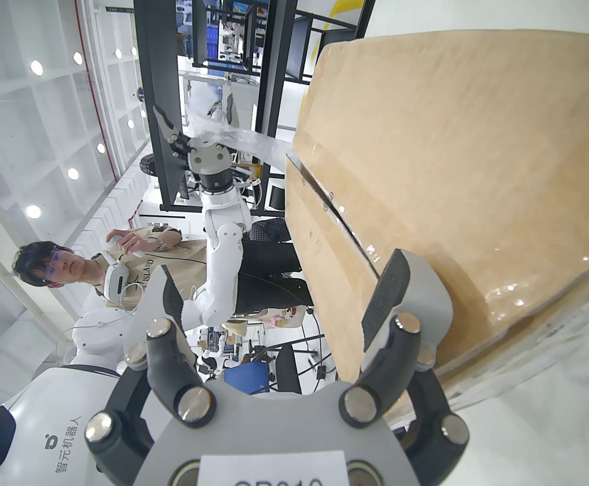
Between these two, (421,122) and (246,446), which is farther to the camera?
(421,122)

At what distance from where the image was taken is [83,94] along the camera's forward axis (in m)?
3.86

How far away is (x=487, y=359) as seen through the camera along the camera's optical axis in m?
0.08

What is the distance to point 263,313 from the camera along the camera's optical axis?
134.5 cm

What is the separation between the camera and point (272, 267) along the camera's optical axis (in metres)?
1.02

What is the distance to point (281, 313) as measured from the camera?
4.449 feet

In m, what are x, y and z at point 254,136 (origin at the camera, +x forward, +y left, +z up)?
(0.349, 0.055, 0.162)

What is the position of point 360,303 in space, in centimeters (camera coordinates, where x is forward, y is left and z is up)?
(16.2, -5.2, -4.7)

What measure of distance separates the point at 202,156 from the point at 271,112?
0.34 meters

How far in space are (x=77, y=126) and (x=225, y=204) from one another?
5581mm

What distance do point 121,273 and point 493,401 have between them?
39.51 inches

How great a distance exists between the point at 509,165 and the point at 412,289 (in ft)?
0.17

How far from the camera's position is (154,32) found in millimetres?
489

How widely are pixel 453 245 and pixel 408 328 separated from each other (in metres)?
0.04

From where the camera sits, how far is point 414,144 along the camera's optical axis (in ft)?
0.35

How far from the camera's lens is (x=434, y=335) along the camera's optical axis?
0.07m

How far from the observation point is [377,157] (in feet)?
0.44

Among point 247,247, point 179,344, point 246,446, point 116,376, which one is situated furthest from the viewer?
point 247,247

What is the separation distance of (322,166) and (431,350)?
0.550ft

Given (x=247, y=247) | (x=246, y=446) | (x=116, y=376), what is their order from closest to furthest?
(x=246, y=446) < (x=116, y=376) < (x=247, y=247)

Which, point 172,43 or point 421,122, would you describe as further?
point 172,43

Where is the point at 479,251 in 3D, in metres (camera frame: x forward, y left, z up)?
(0.076, -0.068, -0.004)

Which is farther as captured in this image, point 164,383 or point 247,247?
point 247,247
